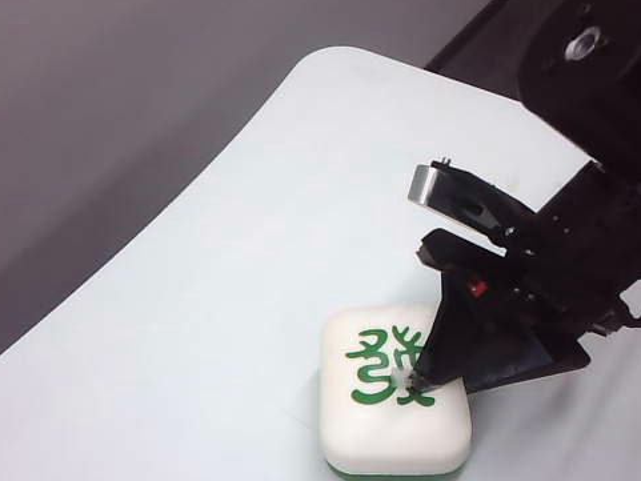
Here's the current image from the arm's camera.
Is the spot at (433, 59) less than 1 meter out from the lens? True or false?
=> false
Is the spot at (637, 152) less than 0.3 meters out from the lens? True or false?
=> true
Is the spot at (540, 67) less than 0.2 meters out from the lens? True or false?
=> false
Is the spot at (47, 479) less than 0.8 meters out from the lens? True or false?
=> true
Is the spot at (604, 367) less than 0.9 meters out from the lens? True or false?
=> true
